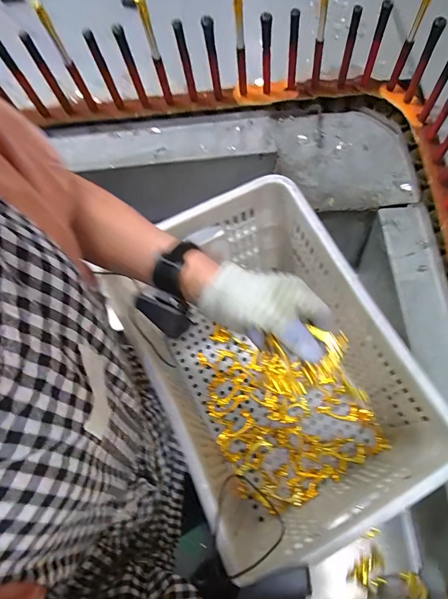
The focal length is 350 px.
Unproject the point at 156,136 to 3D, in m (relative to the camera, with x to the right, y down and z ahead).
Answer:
(-0.129, -0.327, 0.810)

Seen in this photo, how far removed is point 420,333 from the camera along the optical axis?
56.6 centimetres

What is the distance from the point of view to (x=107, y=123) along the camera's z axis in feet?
2.660

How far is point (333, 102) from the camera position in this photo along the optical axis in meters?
0.786

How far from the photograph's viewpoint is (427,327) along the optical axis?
0.565m

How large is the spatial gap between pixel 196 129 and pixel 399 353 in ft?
2.013

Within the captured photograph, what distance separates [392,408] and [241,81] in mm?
708

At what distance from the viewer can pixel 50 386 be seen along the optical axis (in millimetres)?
221

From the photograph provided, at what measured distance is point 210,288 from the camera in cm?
35.2

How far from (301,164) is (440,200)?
11.45 inches

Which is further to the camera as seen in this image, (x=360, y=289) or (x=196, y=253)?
(x=360, y=289)

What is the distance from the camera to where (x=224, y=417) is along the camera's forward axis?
0.703 metres

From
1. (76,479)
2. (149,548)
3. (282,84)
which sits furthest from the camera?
(282,84)

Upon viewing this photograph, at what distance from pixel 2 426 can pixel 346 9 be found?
109.0 cm

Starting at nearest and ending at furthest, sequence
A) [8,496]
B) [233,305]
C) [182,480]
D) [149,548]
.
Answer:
1. [8,496]
2. [233,305]
3. [149,548]
4. [182,480]

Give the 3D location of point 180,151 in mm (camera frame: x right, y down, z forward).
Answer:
(-80, -298, 802)

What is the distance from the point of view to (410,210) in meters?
0.672

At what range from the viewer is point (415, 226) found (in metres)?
0.655

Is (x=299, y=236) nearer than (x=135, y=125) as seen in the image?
Yes

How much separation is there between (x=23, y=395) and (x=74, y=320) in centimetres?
8.1

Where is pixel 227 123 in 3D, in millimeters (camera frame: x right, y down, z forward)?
(17, -351, 786)

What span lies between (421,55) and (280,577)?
1.019 m

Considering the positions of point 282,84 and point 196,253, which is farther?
point 282,84
